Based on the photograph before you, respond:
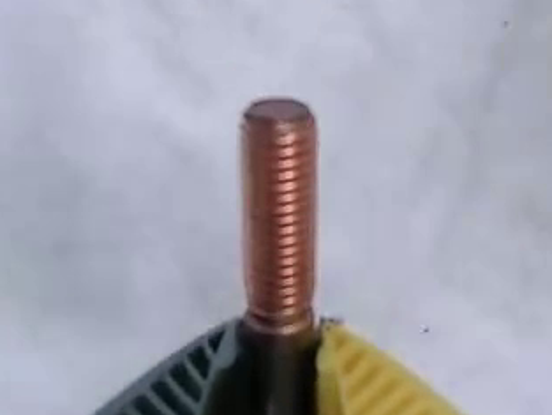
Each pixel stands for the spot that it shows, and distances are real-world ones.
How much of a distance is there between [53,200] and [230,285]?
44mm

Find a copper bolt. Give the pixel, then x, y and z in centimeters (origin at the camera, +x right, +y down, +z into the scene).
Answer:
(279,230), at (0.1, 0.3, 11.0)

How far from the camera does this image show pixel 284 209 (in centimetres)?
10.9

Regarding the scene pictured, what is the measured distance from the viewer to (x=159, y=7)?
0.509 ft

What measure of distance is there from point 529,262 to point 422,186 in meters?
0.034

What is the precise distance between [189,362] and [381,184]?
72 mm

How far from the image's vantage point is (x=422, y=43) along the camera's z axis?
0.157 m

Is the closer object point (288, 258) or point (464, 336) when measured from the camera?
point (288, 258)

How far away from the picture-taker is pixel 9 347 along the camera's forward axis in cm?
20.0

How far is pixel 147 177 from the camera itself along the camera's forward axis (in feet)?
0.572

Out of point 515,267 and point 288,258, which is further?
point 515,267

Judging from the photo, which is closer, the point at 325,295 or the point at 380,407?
the point at 380,407

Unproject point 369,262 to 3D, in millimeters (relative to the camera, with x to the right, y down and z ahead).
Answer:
(22, 13, 185)

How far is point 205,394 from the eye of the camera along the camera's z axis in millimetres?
111

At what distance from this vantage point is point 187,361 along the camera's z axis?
118mm

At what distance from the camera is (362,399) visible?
0.370 ft

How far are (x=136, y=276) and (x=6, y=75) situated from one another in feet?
0.176

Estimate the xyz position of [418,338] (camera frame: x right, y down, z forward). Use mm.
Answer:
(36, 33, 196)
